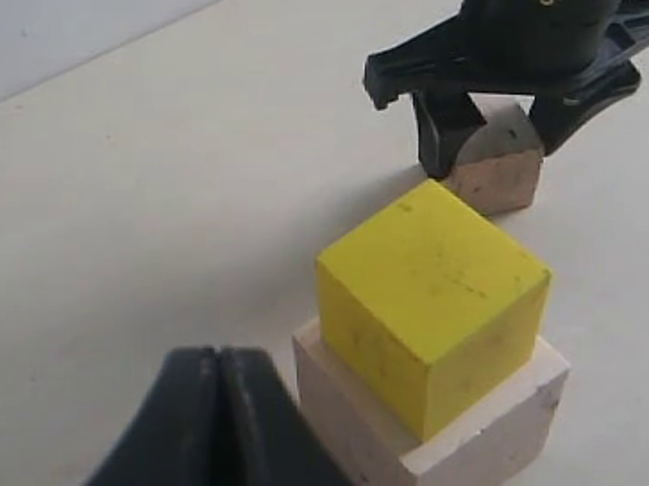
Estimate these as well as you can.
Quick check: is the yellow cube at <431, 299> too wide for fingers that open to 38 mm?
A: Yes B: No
A
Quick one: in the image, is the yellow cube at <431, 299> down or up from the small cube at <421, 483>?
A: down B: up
B
